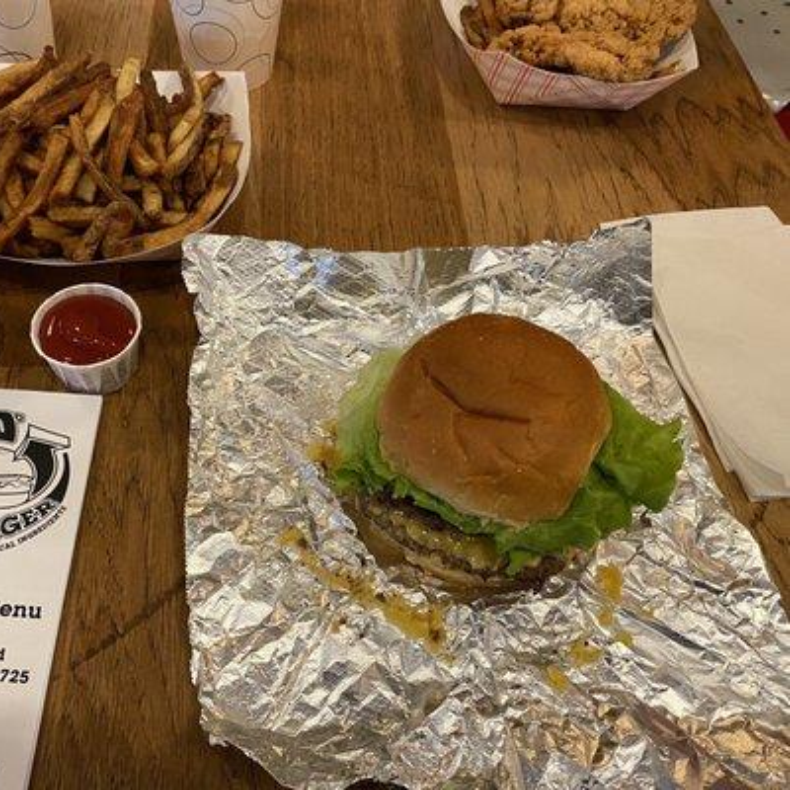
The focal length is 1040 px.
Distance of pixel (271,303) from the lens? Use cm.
57.5 cm

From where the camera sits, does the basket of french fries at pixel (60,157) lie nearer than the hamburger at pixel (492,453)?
no

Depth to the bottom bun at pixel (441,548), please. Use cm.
48.5 cm

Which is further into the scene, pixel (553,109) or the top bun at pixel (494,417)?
pixel (553,109)

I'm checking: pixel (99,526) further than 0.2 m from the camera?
yes

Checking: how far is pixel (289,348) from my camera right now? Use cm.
56.5 cm

